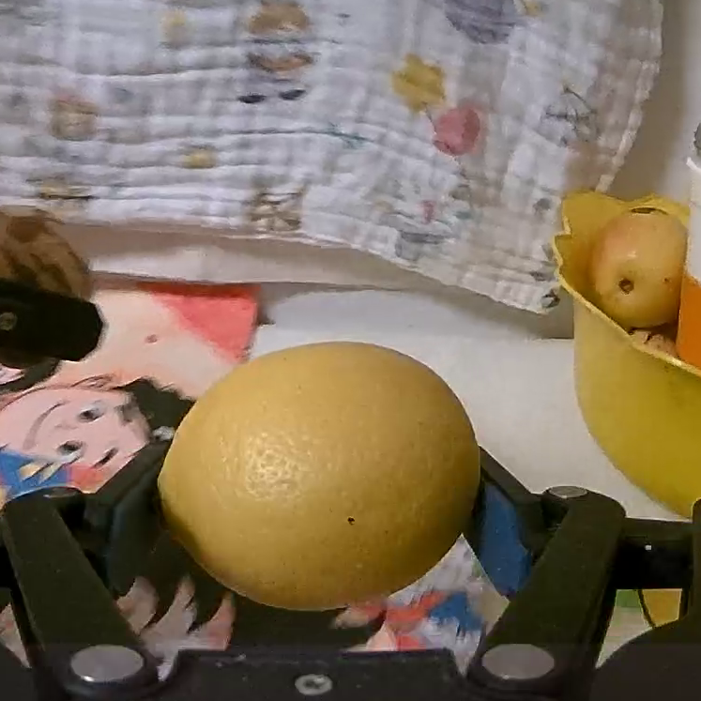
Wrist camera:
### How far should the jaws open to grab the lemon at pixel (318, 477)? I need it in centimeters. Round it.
I'd say 6 centimeters.

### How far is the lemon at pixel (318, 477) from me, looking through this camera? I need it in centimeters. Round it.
The camera is 11 centimeters from the lemon at pixel (318, 477).

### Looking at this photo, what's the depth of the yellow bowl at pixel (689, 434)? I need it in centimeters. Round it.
Depth: 24 centimeters.

